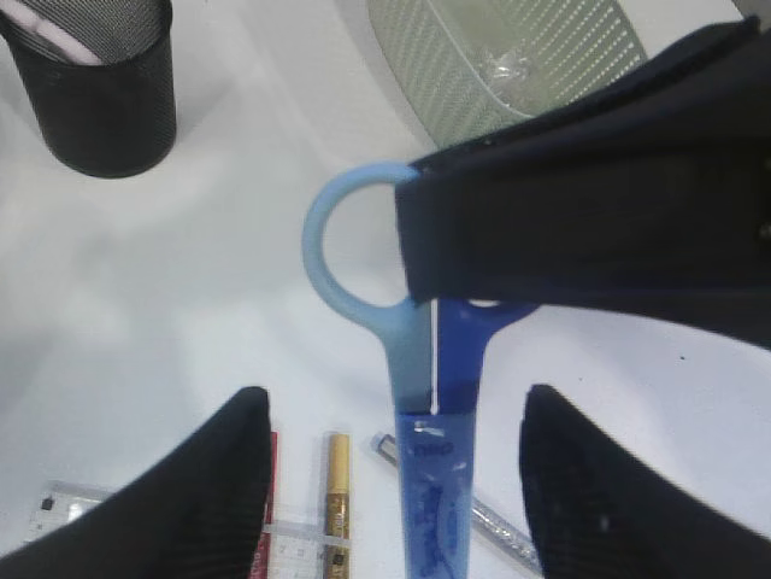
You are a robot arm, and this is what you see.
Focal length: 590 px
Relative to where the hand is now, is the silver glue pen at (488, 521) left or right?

right

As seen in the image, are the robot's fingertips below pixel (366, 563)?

no

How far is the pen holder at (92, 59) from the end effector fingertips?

26.8 centimetres

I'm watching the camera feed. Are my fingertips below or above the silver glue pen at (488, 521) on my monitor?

above

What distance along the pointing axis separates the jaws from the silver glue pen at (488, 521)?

17.2 centimetres

